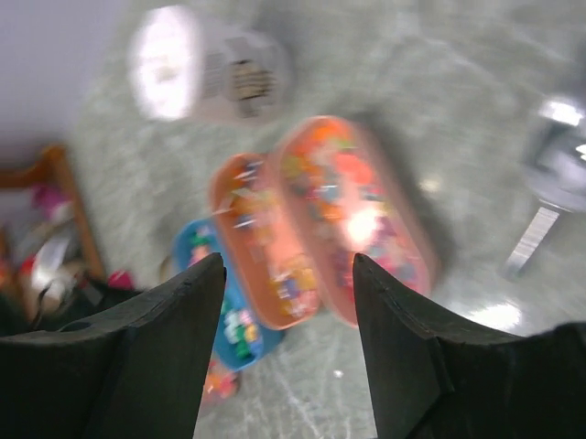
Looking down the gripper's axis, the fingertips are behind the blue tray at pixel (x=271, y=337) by 0.08 meters.
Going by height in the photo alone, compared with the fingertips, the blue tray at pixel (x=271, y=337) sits lower.
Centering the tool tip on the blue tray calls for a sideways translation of 0.03 meters left.
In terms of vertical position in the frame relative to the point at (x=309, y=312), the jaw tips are further up.
